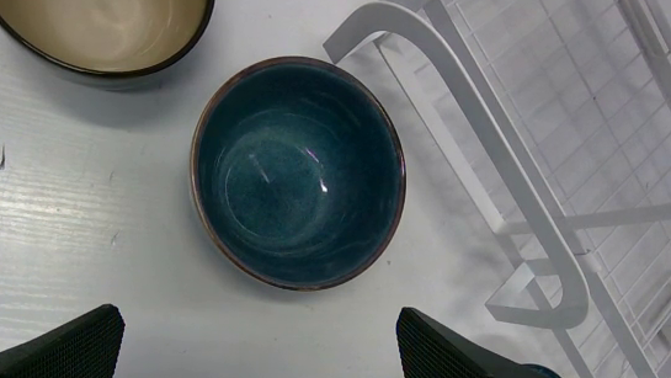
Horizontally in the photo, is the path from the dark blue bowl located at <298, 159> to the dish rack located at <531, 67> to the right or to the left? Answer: Right.
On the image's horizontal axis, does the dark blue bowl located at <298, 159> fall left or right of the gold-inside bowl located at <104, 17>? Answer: Right.
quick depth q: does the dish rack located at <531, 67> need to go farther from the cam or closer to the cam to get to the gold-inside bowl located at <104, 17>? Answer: Closer.
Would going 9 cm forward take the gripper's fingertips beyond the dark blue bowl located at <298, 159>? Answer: No.
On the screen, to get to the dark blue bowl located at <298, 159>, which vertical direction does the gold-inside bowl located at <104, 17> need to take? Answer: Down.
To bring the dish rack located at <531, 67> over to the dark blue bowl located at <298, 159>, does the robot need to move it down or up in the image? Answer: Down.
